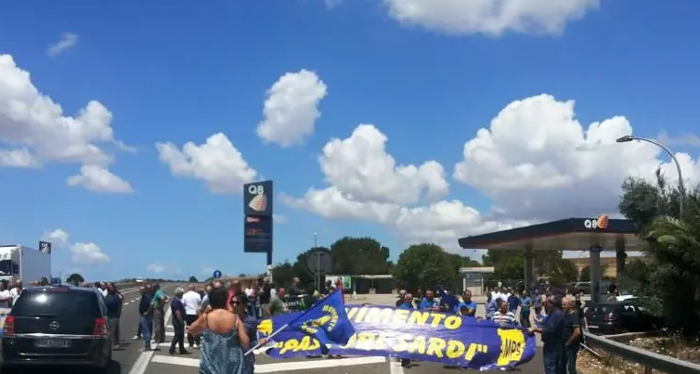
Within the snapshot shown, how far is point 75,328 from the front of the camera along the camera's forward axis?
14073 mm

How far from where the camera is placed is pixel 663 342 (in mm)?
22179

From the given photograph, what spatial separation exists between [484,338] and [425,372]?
3117 millimetres

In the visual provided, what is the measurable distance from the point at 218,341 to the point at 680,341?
54.8ft

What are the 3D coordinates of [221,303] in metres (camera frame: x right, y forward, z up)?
(-1.45, 9.34, -1.31)

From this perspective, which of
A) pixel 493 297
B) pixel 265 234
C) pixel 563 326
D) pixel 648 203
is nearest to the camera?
pixel 563 326

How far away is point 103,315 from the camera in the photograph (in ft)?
47.9

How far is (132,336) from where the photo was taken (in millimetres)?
24545

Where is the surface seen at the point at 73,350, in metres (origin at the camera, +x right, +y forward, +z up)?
(-4.63, 13.91, -2.74)

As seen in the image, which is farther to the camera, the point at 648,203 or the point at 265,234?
the point at 265,234

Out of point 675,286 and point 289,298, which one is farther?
point 289,298

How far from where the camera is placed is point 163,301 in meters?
20.8

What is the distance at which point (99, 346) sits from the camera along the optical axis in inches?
557

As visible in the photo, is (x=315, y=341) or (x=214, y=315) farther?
(x=315, y=341)

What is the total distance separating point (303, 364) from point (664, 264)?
11525 mm

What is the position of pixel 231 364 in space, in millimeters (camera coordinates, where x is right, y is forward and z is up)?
(-1290, 8994, -1935)

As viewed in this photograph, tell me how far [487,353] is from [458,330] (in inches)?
23.6

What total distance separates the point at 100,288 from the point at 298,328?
15297 mm

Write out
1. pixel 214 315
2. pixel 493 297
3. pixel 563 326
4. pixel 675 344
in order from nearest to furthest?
pixel 214 315 < pixel 563 326 < pixel 675 344 < pixel 493 297

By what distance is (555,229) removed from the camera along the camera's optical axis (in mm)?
44079

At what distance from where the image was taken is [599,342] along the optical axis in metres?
17.7

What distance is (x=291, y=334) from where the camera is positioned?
13.6m

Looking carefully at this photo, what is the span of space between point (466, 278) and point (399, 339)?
61150 millimetres
